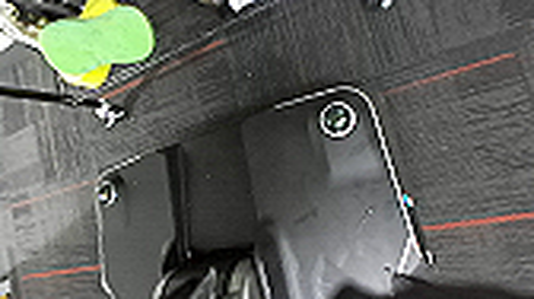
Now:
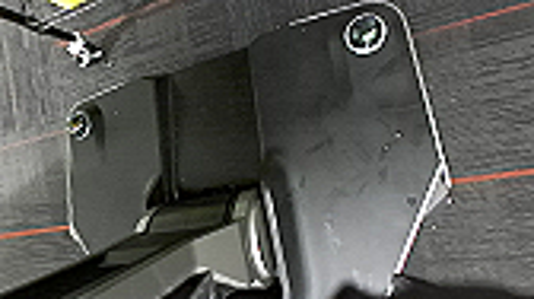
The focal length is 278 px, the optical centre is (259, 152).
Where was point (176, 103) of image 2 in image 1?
[185, 170]
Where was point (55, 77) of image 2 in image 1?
[87, 133]
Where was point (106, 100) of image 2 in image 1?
[127, 170]
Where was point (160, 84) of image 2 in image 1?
[171, 155]
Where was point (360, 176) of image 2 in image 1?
[341, 246]
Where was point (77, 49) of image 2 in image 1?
[104, 112]
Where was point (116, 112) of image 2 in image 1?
[135, 182]
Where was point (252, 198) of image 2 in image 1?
[247, 270]
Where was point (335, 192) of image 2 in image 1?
[320, 259]
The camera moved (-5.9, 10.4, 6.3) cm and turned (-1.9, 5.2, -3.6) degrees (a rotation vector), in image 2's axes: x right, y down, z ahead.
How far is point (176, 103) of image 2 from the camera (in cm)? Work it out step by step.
Same point in image 1: (185, 170)
Lens distortion: small
With the camera's turn undone = (185, 170) rotated by (1.9, -5.2, 3.6) degrees = (157, 156)
Parallax in y = 156 - 103 = 53 px
Pixels from centre = 156 - 152 = 4 px
Depth = (focal length × move down - pixels from centre × move ahead) / parallax = (278 × 10.4 - 4 × 6.3) / 53 = (2891.2 - 25.2) / 53 = 2866 / 53 = 54.1 cm
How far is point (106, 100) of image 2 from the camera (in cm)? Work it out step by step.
Same point in image 1: (127, 170)
Lens distortion: small
With the camera's turn undone = (127, 170) rotated by (1.9, -5.2, 3.6) degrees = (94, 152)
Parallax in y = 152 - 100 = 52 px
Pixels from centre = 152 - 152 = 0 px
Depth = (focal length × move down - pixels from centre × move ahead) / parallax = (278 × 10.4 - 0 × 6.3) / 52 = (2891.2 - 0) / 52 = 2891.2 / 52 = 55.6 cm
